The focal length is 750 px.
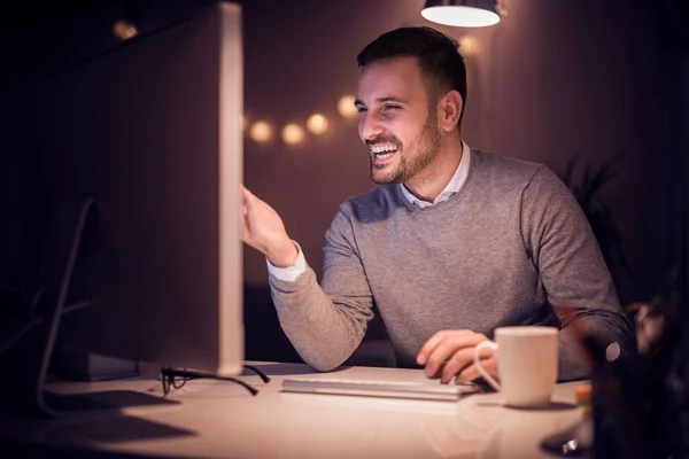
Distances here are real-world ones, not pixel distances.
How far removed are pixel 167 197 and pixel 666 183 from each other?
194 cm

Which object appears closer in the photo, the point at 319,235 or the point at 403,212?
the point at 403,212

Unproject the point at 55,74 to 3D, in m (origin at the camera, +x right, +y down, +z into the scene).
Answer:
(-0.54, -0.29, 1.40)

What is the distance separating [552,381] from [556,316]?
1.06 m

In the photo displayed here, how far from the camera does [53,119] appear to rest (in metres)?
1.36

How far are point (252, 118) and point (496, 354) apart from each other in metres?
1.76

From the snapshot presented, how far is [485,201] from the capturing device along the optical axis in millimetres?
2084

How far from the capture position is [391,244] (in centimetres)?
216

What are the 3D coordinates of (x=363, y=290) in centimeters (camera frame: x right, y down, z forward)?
(5, 18, 215)

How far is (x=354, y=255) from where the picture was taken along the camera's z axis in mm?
2213

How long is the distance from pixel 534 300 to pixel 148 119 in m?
1.31

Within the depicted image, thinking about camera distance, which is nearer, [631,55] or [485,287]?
[485,287]

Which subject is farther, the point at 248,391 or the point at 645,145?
the point at 645,145

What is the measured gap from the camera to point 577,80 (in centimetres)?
251

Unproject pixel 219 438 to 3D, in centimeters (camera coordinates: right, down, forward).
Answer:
(-17, 28, 101)

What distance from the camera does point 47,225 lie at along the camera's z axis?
1.37 m

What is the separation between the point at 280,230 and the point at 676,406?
0.95 meters

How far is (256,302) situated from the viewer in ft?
9.04

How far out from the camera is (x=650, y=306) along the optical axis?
1009 mm

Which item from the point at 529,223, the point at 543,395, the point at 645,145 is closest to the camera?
the point at 543,395

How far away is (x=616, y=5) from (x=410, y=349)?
1.35 meters

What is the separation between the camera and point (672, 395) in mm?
859

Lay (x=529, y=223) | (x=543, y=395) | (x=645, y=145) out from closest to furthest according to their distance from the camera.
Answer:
(x=543, y=395), (x=529, y=223), (x=645, y=145)
